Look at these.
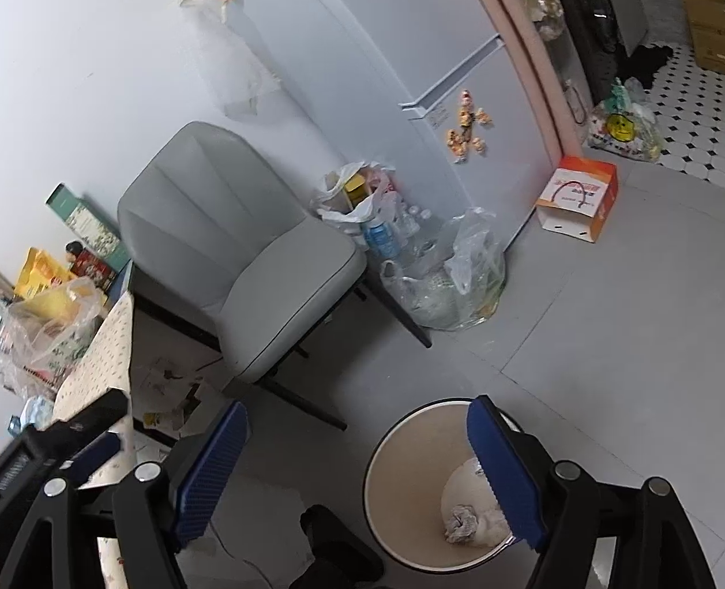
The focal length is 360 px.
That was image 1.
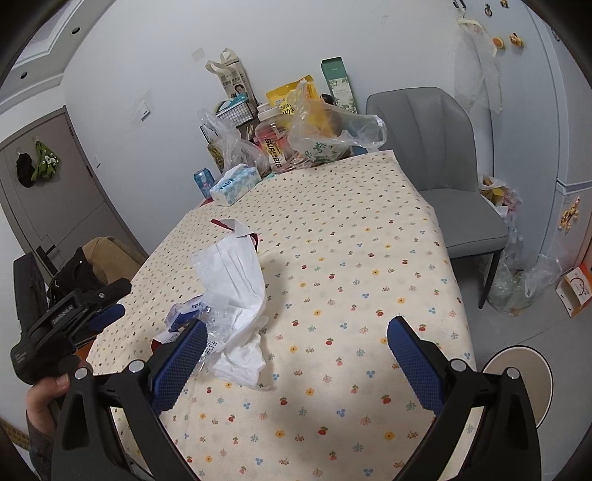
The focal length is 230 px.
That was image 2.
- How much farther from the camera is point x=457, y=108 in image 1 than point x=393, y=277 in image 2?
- 54.2 centimeters
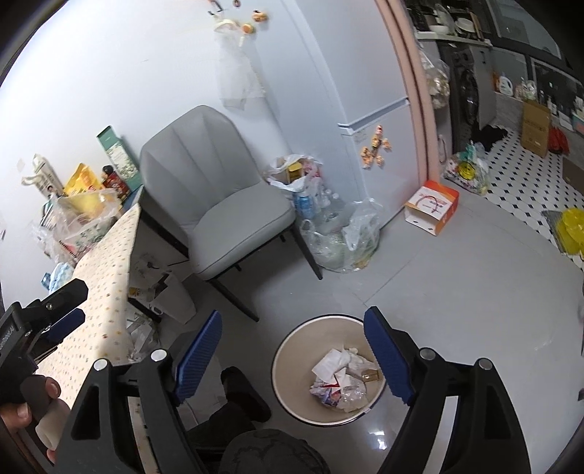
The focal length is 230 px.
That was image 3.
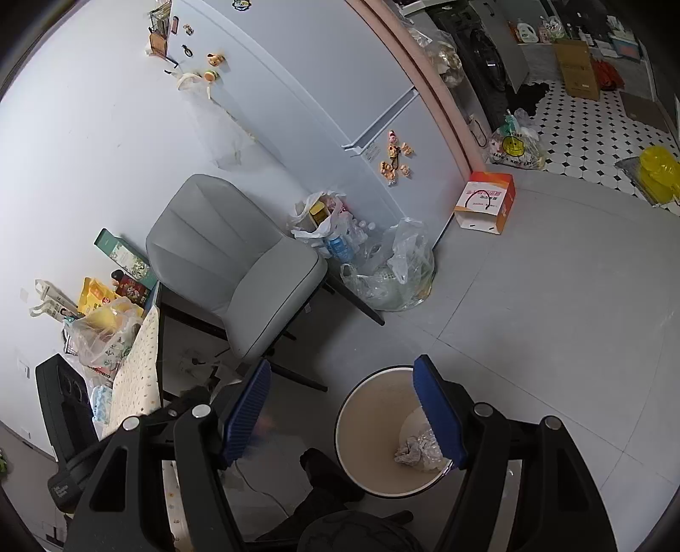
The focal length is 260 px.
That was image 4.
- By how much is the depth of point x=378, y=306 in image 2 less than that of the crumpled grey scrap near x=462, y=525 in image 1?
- 29.6 centimeters
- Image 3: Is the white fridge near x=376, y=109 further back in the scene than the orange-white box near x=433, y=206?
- No
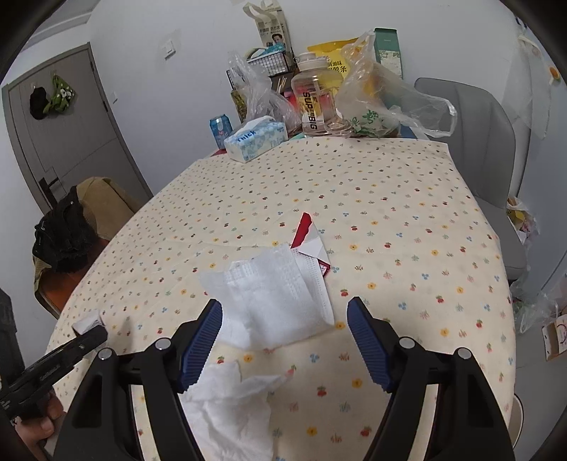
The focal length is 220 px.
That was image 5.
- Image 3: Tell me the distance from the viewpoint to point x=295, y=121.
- 93.1 centimeters
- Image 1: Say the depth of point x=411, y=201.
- 114.3 centimeters
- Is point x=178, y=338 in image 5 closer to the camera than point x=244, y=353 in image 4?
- Yes
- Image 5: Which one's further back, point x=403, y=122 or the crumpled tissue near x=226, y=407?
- Point x=403, y=122
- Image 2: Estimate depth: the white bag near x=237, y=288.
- 27.0 centimeters
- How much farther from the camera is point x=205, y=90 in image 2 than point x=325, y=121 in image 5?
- 44.3 centimeters
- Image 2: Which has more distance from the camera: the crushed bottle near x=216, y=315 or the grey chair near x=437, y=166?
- The grey chair
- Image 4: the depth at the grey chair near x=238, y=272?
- 103.6 centimeters
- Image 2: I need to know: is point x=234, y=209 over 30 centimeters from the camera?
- Yes
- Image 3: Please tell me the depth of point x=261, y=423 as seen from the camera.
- 69.5 centimeters
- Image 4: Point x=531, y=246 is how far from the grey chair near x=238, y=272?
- 118.0 centimeters
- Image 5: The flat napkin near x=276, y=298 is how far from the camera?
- 14.1 centimeters
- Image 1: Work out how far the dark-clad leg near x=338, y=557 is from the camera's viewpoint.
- 70.0 centimeters
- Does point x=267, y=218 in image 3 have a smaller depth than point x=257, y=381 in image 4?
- No
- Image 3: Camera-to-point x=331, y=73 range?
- 55.3 centimeters
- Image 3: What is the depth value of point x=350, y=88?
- 61.3 centimeters
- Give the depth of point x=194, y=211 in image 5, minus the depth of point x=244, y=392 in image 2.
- 18.1 centimeters
